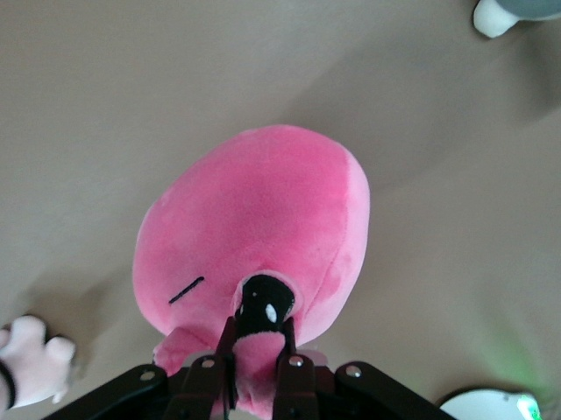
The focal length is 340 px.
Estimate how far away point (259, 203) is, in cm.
16.4
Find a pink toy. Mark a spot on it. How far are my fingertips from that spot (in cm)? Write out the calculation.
Where the fingertips would meet: pixel (260, 334), depth ≈ 16.4 cm
Pink toy: pixel (261, 223), depth ≈ 16.1 cm
Forward = object depth - fingertip depth = 16.1 - 16.4 = -0.3 cm
Right of the fingertips ≈ 0.1 cm
Down from the fingertips ≈ -5.4 cm
Straight-line distance = √(forward² + right² + down²) = √((-0.3)² + 0.1² + (-5.4)²) = 5.4 cm
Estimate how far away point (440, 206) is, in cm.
41.8
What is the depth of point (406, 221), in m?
0.43
